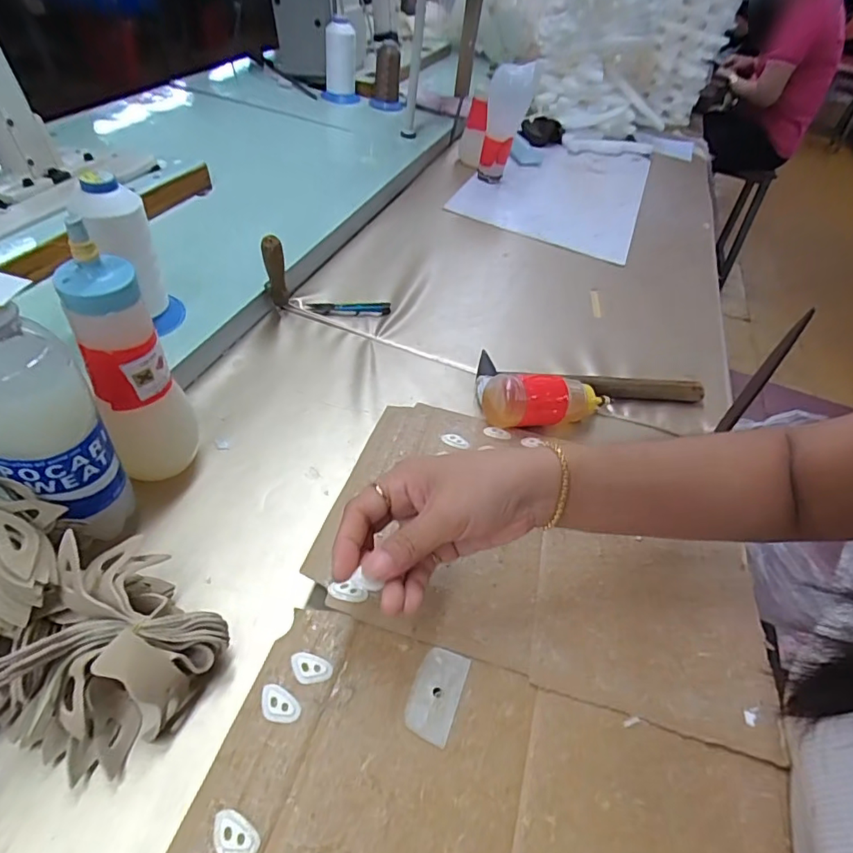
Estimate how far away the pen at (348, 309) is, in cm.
63.6
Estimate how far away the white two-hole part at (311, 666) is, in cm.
31.8
